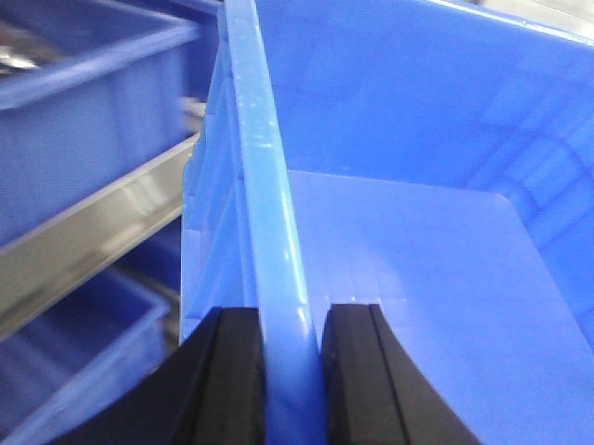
- Checking: how far is the point at (315, 180) from my camera right now (mm)?
= 388
- At what distance from the camera does the point at (518, 57) appear (mm)?
= 311
- Which is the more distant of the point at (483, 182) and the point at (148, 127)?
= point at (148, 127)
